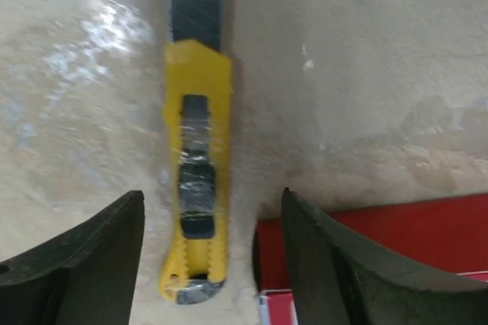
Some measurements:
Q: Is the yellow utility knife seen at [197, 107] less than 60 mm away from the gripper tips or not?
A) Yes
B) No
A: A
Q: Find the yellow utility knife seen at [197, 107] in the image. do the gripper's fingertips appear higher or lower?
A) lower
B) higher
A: A
